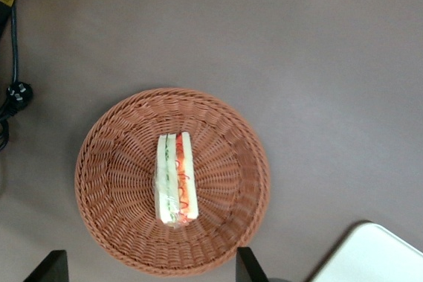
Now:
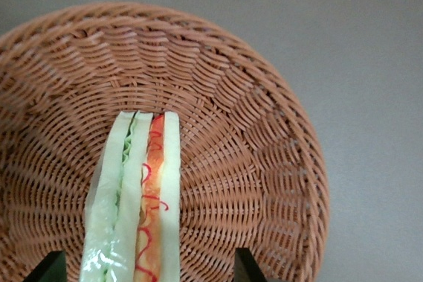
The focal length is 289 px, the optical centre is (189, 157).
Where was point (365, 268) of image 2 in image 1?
[304, 199]
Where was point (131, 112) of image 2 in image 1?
[165, 135]
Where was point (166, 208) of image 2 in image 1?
[188, 178]
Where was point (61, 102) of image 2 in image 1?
[129, 134]
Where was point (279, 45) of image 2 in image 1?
[237, 86]
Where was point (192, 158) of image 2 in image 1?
[199, 153]
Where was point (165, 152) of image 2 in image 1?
[184, 153]
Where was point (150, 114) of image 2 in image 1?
[175, 135]
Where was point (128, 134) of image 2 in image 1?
[166, 147]
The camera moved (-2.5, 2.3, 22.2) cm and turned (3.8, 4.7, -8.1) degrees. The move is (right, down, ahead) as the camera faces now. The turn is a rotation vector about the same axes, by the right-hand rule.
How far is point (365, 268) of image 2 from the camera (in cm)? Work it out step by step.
Match in image 1: (304, 199)
Lens distortion: small
Corrected for the turn = (304, 199) rotated by (-3.8, -4.7, 8.1) degrees = (271, 231)
Parallax in x = 271 − 365 = -94 px
Pixels from centre = 271 − 189 = 82 px
Depth = (focal length × move right − pixels from centre × move ahead) ÷ parallax = (289 × (-2.5) − 82 × 22.2) ÷ (-94) = (-722.5 − 1820.4) ÷ (-94) = -2542.9 ÷ (-94) = 27.1 cm
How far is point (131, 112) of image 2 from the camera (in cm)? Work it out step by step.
Match in image 1: (165, 135)
Lens distortion: small
Corrected for the turn = (165, 135) rotated by (-3.8, -4.7, 8.1) degrees = (143, 149)
Parallax in y = 149 − 112 = 37 px
Pixels from centre = 149 − 157 = -8 px
Depth = (focal length × move down − pixels from centre × move ahead) ÷ parallax = (289 × 2.3 − (-8) × 22.2) ÷ 37 = (664.7 − (-177.6)) ÷ 37 = 842.3 ÷ 37 = 22.8 cm
